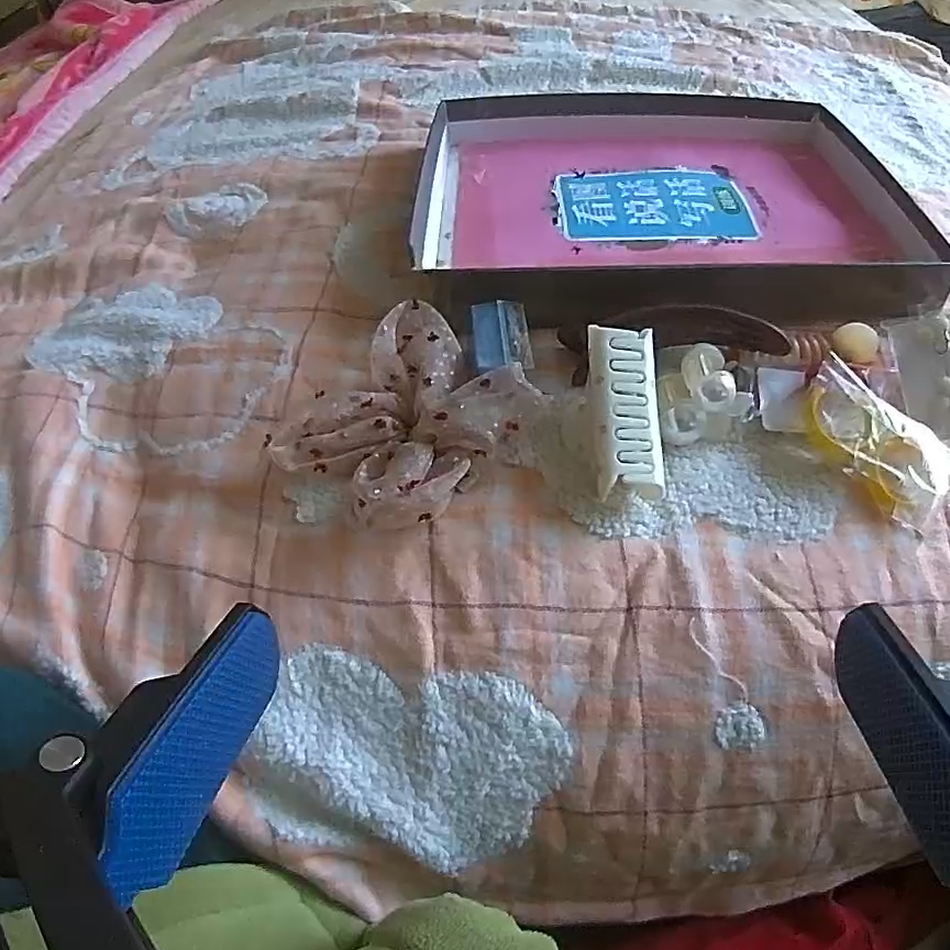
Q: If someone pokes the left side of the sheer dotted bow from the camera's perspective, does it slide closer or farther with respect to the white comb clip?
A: closer
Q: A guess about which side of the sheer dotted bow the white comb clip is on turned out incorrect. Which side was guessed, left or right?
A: left
